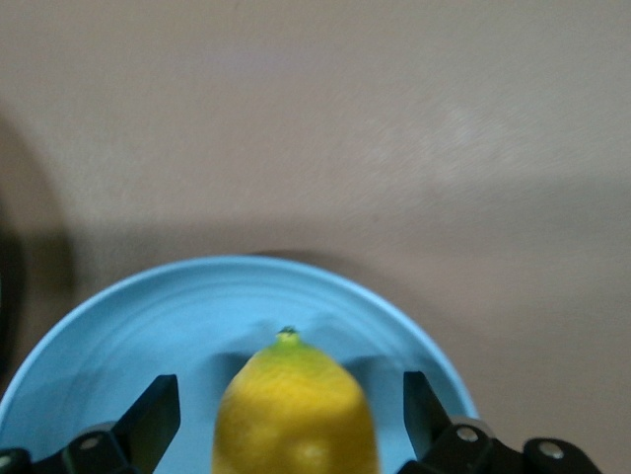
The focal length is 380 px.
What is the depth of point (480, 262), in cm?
17.0
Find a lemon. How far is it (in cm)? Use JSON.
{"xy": [294, 414], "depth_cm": 11.8}
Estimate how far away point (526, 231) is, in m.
0.168
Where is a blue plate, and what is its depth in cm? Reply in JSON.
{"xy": [189, 320], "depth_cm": 16.1}
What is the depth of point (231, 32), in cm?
16.0
